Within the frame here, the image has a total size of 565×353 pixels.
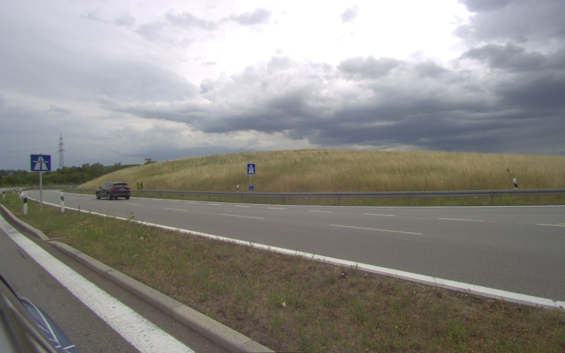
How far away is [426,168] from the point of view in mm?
26635

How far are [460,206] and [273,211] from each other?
373 inches

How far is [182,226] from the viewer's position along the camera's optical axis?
9.68 m

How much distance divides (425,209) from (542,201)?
5824 millimetres

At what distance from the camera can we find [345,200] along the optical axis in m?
21.1

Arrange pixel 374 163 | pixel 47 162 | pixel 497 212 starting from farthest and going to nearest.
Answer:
pixel 374 163 > pixel 47 162 > pixel 497 212

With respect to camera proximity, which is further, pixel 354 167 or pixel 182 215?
pixel 354 167

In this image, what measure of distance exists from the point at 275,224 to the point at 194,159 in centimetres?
5676

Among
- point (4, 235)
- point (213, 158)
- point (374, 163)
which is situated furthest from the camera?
point (213, 158)

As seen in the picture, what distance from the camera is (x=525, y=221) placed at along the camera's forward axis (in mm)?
9504

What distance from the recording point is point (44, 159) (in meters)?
14.9

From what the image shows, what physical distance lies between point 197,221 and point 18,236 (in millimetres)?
5109

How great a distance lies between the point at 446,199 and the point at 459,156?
66.7 feet

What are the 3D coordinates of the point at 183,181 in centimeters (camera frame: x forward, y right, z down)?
(3892, -1255, 70)

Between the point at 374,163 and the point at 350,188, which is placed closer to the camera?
the point at 350,188

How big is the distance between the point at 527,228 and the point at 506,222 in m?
1.15

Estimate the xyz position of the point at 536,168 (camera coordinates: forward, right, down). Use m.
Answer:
(23.06, 20.25, -0.57)

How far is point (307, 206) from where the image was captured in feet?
58.5

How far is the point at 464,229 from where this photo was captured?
319 inches

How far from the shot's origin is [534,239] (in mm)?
6826

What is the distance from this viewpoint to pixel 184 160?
217 ft

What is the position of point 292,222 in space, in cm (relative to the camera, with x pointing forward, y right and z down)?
(1044, 49, 162)

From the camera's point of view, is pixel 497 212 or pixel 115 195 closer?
pixel 497 212
